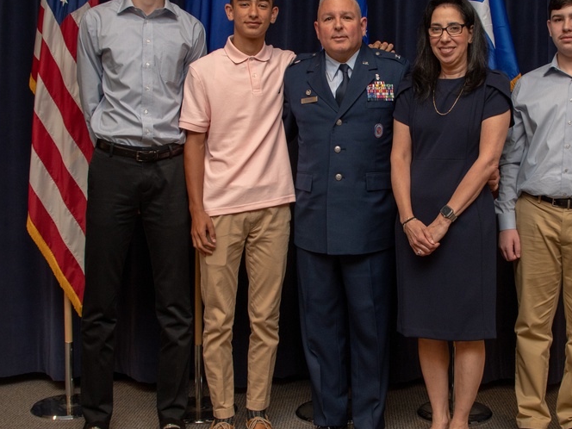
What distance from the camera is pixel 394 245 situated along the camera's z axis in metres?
2.70

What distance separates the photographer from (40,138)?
3.12 m

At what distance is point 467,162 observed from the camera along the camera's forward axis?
244 centimetres

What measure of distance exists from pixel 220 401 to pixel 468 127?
4.59 feet

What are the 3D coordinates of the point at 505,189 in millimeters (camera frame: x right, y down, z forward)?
(839, -97, 2680)

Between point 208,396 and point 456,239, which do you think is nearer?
point 456,239

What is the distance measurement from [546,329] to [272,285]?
1062 mm

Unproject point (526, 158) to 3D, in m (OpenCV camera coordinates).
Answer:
(0.90, -0.21, 2.62)

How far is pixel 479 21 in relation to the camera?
2457 mm

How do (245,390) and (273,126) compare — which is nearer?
(273,126)

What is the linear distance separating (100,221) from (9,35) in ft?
4.17

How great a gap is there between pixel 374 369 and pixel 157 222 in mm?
1003

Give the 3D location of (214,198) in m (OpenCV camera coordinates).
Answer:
(-0.27, -0.06, 2.70)

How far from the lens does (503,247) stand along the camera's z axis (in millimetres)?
2687

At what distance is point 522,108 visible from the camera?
262 cm

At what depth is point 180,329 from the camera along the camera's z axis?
285 centimetres

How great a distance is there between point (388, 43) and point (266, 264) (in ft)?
4.03

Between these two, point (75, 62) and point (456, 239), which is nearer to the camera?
point (456, 239)

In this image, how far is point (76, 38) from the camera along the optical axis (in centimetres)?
309

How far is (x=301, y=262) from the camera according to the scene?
275cm

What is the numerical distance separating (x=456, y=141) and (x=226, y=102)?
857 mm
